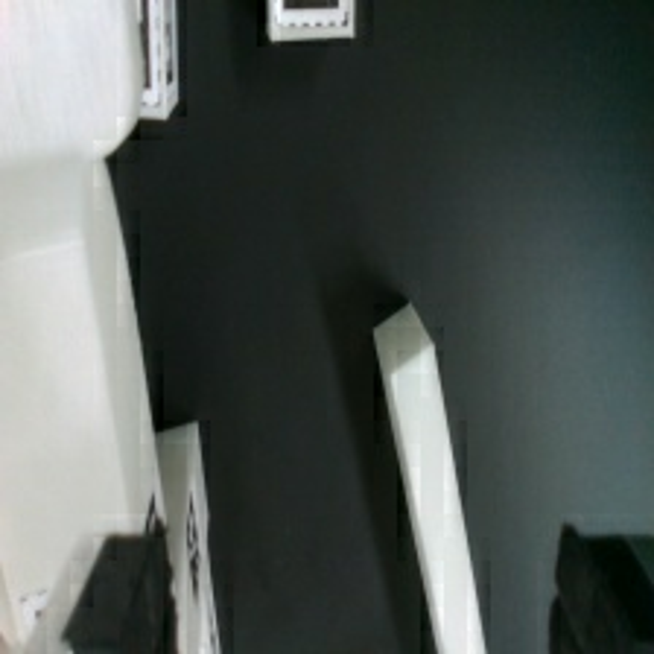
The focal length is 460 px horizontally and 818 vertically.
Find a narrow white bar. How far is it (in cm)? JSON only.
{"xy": [424, 483], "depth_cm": 21.4}
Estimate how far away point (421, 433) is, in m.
0.208
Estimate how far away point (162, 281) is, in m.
0.205
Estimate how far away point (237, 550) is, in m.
0.239
